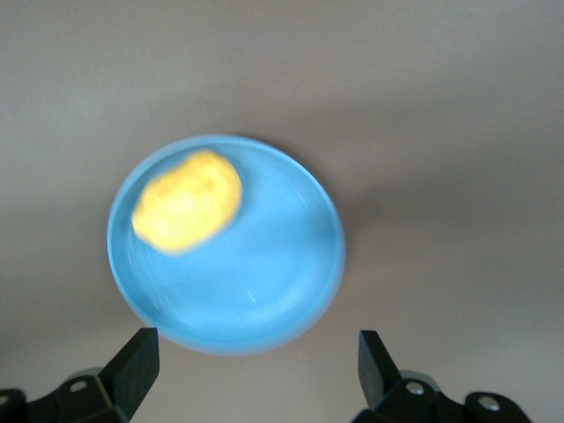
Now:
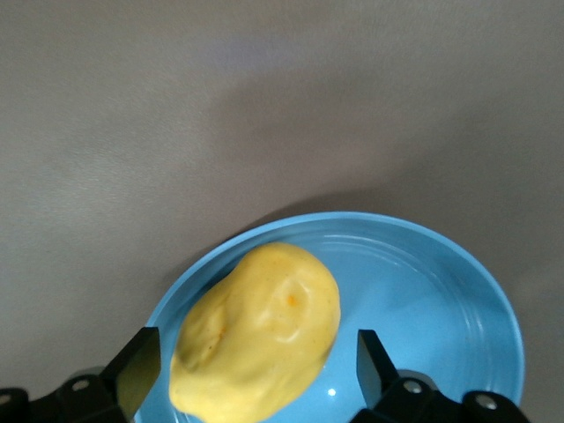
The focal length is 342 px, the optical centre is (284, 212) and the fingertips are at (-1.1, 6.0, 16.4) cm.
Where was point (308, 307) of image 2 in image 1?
[218, 187]
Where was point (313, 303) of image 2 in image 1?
[221, 186]
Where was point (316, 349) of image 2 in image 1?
[220, 210]
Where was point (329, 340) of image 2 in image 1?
[228, 209]
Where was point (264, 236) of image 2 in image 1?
[205, 147]
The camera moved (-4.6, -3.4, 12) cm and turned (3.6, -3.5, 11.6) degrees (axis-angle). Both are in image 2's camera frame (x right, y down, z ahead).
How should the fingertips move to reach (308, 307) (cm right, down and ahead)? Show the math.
Match in image 1: (218, 187)
Lens distortion: small
With the camera's turn undone = (218, 187) rotated by (-3.6, 3.5, -11.6) degrees = (238, 220)
Disparity in y = 220 - 307 = -87 px
Pixels from centre = 220 - 212 = 8 px
Depth = (focal length * move down - pixels from centre * move ahead) / disparity = (342 * (-3.4) - 8 * 12) / (-87) = (-1162.8 - 96) / (-87) = -1258.8 / (-87) = 14.5 cm
Right of the camera = (x - centre x) * depth / focal length = (308 - 284) * 14.5 / 342 = 1.0 cm
Down from the camera = (y - centre y) * depth / focal length = (307 - 212) * 14.5 / 342 = 4.0 cm
From the fingertips = (right, down, depth) - fingertips = (1.0, 4.0, 14.5) - (-1.1, 6.0, 16.4) = (2.1, -2.0, -1.9) cm
Between the fingers? no
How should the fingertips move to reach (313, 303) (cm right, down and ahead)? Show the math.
Match in image 1: (221, 186)
Lens distortion: small
With the camera's turn undone = (221, 186) rotated by (-3.6, 3.5, -11.6) degrees = (241, 218)
Disparity in y = 218 - 303 = -85 px
Pixels from centre = 218 - 212 = 6 px
Depth = (focal length * move down - pixels from centre * move ahead) / disparity = (342 * (-3.4) - 6 * 12) / (-85) = (-1162.8 - 72) / (-85) = -1234.8 / (-85) = 14.5 cm
Right of the camera = (x - centre x) * depth / focal length = (313 - 284) * 14.5 / 342 = 1.2 cm
Down from the camera = (y - centre y) * depth / focal length = (303 - 212) * 14.5 / 342 = 3.9 cm
From the fingertips = (right, down, depth) - fingertips = (1.2, 3.9, 14.5) - (-1.1, 6.0, 16.4) = (2.3, -2.1, -1.9) cm
Between the fingers? no
